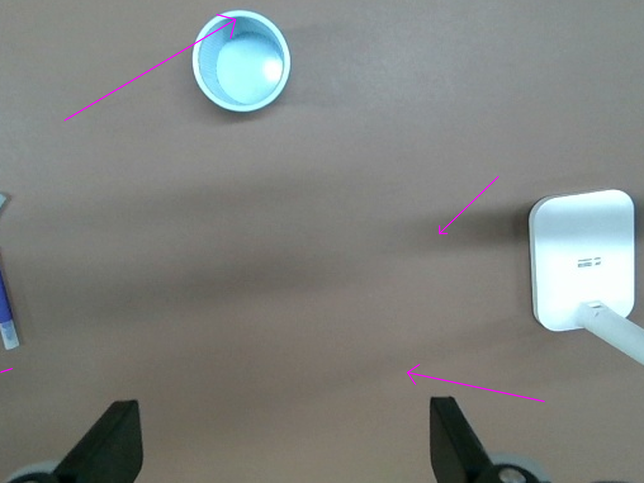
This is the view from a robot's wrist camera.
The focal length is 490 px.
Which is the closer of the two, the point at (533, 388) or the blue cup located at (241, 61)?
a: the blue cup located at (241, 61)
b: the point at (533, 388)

a

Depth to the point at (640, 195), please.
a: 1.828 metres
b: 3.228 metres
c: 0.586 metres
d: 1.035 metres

c

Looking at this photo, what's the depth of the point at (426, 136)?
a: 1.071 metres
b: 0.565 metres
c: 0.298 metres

b

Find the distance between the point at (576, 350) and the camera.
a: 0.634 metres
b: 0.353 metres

a

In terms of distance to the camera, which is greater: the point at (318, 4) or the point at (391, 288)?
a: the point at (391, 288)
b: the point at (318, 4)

a

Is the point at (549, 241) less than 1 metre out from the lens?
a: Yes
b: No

a

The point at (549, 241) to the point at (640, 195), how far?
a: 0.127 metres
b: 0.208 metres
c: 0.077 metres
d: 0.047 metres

a

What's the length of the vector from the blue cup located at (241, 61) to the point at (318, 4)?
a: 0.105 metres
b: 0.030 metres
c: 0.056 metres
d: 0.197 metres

a

